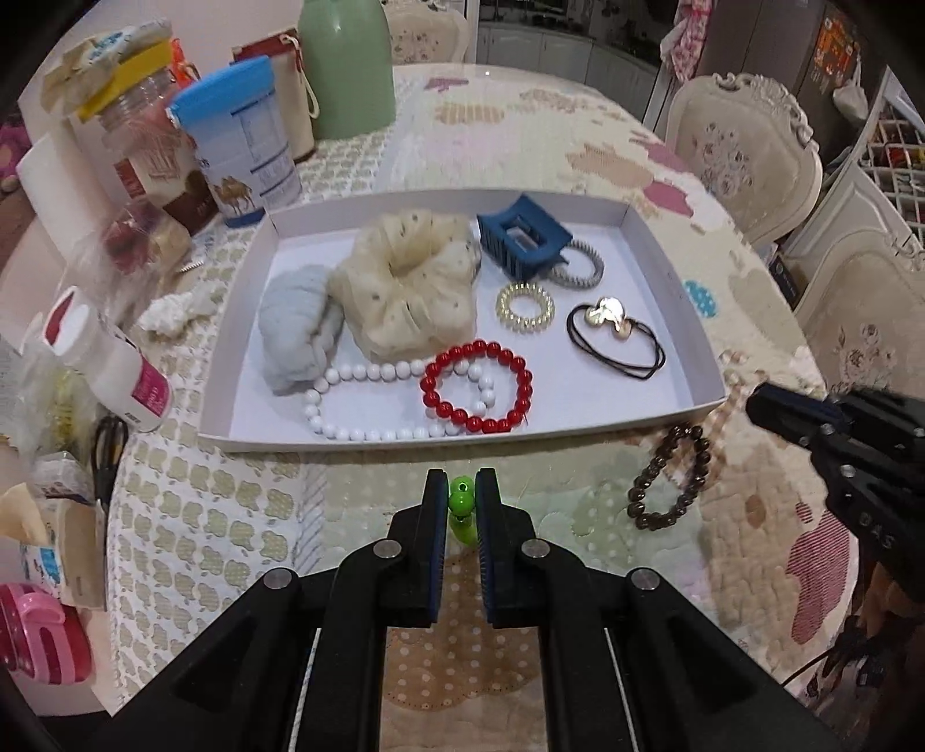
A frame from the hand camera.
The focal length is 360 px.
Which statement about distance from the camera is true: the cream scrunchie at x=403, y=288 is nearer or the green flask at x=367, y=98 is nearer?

The cream scrunchie is nearer.

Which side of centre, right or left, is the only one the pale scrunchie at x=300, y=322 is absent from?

Right.

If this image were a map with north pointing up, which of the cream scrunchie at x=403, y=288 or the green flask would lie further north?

The green flask.

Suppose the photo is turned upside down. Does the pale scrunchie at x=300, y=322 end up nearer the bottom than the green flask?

No.

